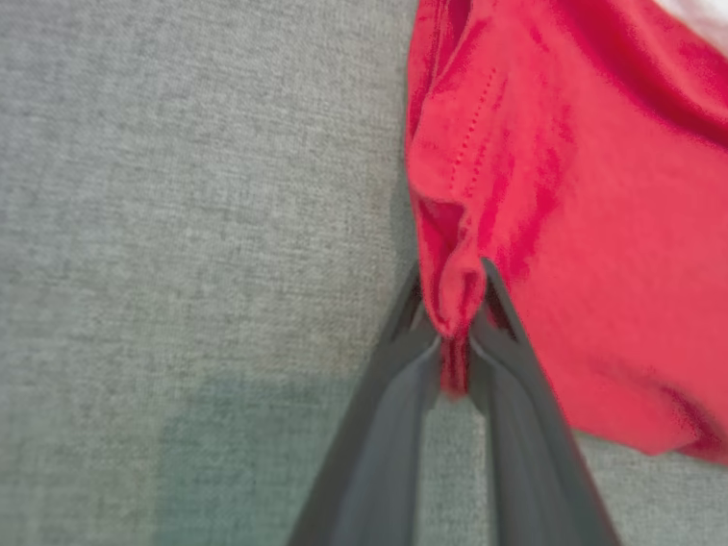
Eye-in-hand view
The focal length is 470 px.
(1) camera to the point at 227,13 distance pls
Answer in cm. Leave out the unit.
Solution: 11.7
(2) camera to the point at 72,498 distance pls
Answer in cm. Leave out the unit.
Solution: 9.3
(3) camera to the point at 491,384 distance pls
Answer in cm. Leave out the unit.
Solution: 7.5
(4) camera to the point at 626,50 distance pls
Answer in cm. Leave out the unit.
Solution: 13.3
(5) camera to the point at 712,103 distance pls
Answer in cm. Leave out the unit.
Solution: 13.7
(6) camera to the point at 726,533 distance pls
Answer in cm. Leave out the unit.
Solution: 11.7
